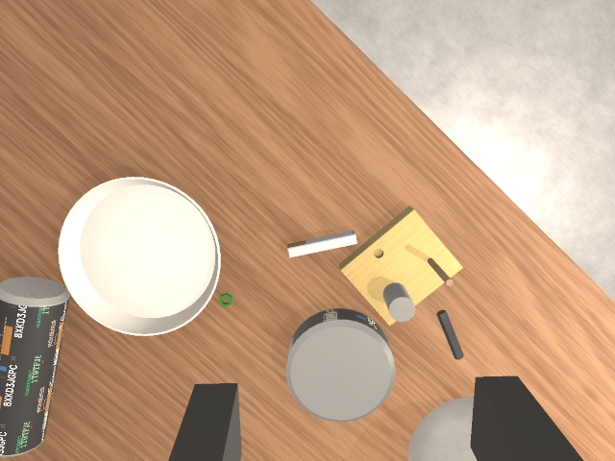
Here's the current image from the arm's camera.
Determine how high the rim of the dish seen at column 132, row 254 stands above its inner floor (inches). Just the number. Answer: 0.8
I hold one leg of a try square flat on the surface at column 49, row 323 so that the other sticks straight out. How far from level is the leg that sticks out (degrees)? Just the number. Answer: 30
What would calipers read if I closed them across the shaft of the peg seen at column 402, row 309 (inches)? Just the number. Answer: 0.7
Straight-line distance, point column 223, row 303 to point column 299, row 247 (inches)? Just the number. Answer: 3.2
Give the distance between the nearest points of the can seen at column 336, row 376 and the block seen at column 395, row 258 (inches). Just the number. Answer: 0.3
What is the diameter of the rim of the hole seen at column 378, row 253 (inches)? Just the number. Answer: 0.3
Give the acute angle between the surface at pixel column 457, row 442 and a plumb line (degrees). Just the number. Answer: 1
